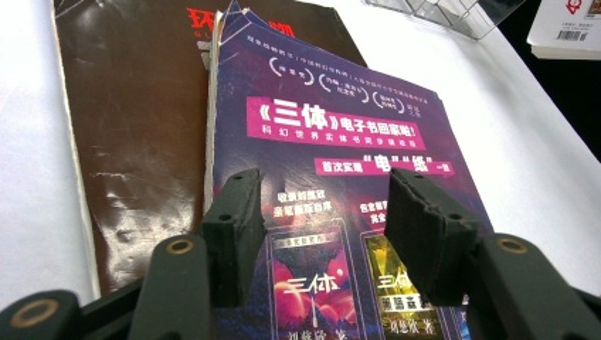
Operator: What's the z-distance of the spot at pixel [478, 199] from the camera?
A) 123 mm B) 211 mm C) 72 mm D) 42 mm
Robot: B
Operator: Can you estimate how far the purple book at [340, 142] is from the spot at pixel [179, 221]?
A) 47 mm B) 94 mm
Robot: B
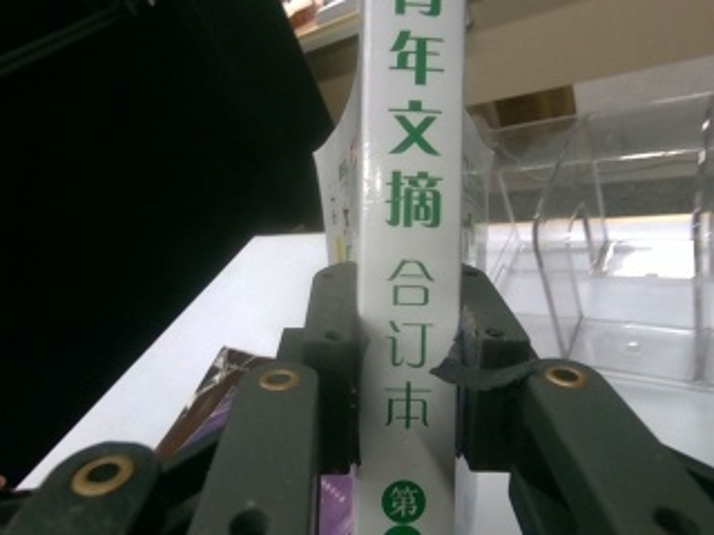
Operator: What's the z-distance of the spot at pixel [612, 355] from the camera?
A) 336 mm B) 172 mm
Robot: A
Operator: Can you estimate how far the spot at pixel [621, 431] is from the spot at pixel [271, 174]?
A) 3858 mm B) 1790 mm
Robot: B
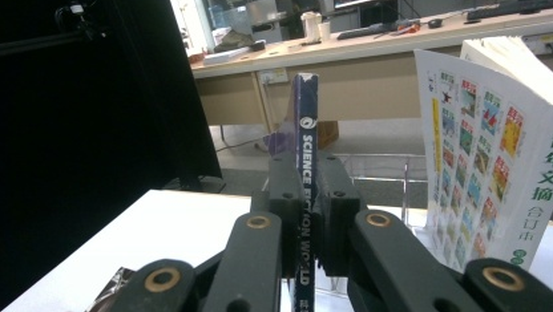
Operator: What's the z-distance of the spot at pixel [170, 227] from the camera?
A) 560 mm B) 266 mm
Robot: A
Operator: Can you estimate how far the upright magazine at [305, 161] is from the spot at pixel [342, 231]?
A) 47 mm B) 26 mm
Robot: B
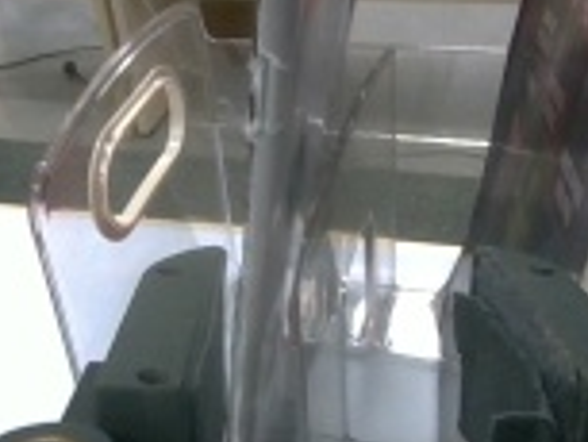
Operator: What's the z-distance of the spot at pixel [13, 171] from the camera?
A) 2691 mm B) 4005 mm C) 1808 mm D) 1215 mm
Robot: C
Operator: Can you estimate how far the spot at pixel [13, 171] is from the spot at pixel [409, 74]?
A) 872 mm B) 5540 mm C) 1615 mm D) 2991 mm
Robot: C
